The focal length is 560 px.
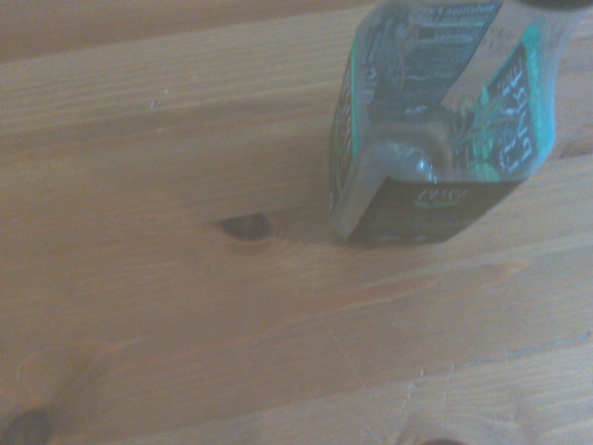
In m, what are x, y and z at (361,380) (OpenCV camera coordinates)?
(0.033, 0.073, 0.270)

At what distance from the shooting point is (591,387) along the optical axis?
0.273 meters

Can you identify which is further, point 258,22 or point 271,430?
point 258,22

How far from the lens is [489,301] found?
11.11 inches

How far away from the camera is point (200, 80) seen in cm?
30.8

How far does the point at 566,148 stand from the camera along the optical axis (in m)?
0.303

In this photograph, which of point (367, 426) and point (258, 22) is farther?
point (258, 22)

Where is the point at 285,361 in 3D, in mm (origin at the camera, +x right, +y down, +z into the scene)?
(-4, 64, 272)

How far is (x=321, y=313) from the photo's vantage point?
27.8cm

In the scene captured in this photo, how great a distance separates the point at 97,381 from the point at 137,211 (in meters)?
0.085

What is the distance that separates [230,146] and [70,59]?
0.329ft

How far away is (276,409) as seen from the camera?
0.872ft

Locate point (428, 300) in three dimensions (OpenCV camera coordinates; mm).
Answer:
(67, 36, 281)

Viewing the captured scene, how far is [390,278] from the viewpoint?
284 mm

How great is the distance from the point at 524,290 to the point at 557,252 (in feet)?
0.089

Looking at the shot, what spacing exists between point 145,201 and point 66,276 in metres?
0.053

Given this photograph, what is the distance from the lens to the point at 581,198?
297 mm

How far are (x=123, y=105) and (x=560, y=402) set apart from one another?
0.267m

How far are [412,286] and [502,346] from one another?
5.1 cm

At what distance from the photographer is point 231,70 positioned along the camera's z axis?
310 mm
